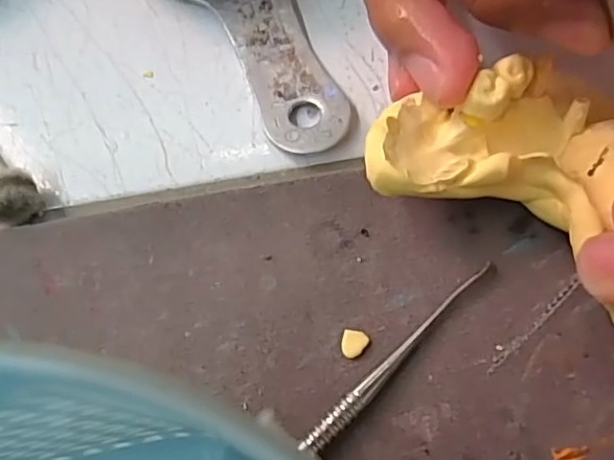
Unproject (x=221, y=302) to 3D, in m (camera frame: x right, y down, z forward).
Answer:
(-0.019, 0.016, 0.127)

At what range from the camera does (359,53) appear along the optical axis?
15.1 cm

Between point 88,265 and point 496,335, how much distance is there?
89mm

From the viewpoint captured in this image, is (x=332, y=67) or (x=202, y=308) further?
(x=332, y=67)

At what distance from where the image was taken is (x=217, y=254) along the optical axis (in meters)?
0.130

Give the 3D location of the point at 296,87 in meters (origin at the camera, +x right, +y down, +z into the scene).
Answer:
(-0.003, -0.035, 0.144)

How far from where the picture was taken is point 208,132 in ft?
0.471

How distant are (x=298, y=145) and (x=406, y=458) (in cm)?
7.2

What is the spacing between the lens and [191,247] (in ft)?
0.428

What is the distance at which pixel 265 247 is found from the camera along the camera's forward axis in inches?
5.17

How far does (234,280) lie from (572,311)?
7.3 cm

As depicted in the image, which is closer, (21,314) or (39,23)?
(21,314)

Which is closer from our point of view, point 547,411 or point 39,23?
point 547,411

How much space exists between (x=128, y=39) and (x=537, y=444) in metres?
0.135

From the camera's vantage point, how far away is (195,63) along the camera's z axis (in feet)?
0.492

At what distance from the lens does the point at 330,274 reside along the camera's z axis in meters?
0.129

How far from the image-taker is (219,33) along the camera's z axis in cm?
15.1

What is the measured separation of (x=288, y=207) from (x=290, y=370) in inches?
1.42

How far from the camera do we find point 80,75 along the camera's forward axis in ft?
0.487

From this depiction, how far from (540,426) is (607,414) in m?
0.014

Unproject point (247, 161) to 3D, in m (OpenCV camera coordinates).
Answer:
(-0.014, -0.016, 0.141)
